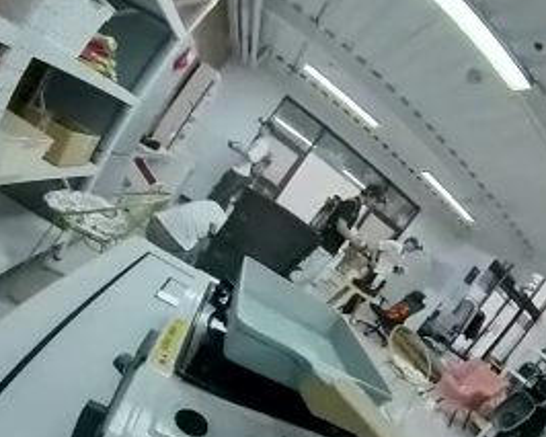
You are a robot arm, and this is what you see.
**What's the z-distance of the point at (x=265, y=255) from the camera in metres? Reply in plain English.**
Roughly 1.66 metres.

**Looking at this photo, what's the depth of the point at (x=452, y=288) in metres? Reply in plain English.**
4.18 metres from the camera.

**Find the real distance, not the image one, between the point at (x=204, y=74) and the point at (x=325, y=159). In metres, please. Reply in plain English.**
The distance is about 2.07 metres.

